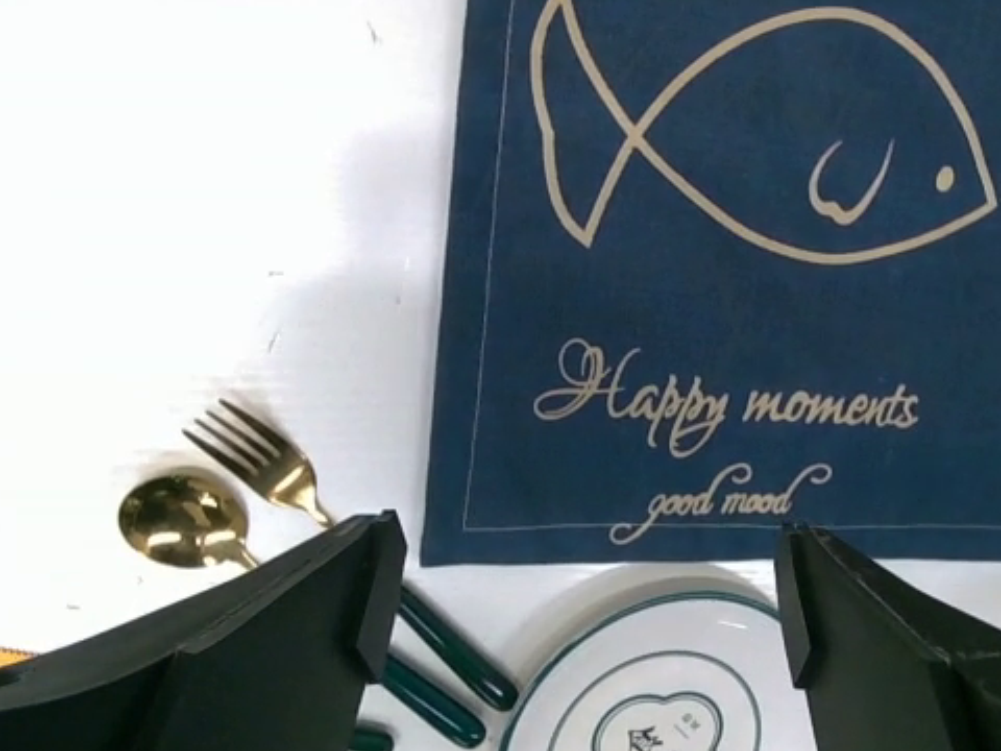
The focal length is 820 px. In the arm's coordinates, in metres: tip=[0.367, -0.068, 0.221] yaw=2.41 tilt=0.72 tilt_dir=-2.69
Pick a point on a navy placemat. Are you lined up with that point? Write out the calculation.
Navy placemat: at (874, 240)
Spot straight below the gripper: (447, 380)
Offset right in the picture ≈ 0.199 m
Offset up in the picture ≈ 0.059 m
Picture right, in the arm's axes = (cos(yaw), sin(yaw)) = (cos(2.41), sin(2.41)) = (-0.744, 0.668)
Picture up, in the arm's axes = (-sin(yaw), cos(yaw)) = (-0.668, -0.744)
Move = offset right × picture right + offset up × picture up = 0.199 × (-0.744, 0.668) + 0.059 × (-0.668, -0.744) = (-0.187, 0.089) m
Goal = tip + move = (0.367, -0.068) + (-0.187, 0.089) = (0.180, 0.021) m
Length of the move = √((-0.187)² + 0.089²) = 0.207 m
Lined up (within 0.02 m)? 0.207 ≥ 0.02, so no
